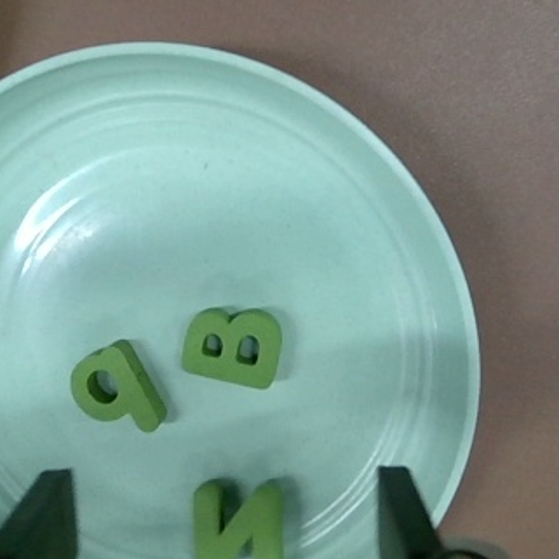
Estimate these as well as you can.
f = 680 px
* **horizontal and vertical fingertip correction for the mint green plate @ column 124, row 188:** 3.6 centimetres to the left and 7.1 centimetres up.
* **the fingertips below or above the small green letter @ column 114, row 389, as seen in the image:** Below.
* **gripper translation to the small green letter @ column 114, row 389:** 4.2 centimetres to the left, 0.2 centimetres up and 6.9 centimetres forward.
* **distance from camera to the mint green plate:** 22.2 centimetres.
